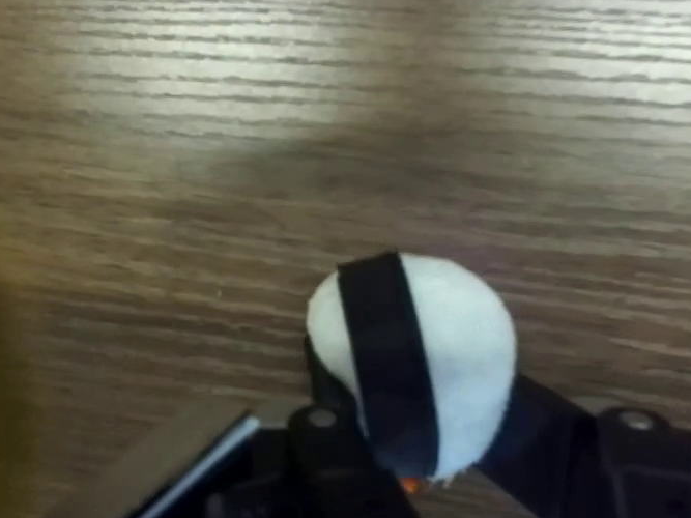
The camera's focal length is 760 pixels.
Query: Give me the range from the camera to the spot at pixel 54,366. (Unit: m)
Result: The depth is 0.193 metres.
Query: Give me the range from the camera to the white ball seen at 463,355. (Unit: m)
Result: The depth is 0.150 metres.
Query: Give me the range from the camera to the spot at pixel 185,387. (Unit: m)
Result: The depth is 0.191 metres.
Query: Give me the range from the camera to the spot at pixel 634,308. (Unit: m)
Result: The depth is 0.185 metres.
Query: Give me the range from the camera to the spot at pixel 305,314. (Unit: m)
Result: The depth is 0.189 metres.
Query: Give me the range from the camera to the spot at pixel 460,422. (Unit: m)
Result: The depth is 0.146 metres.
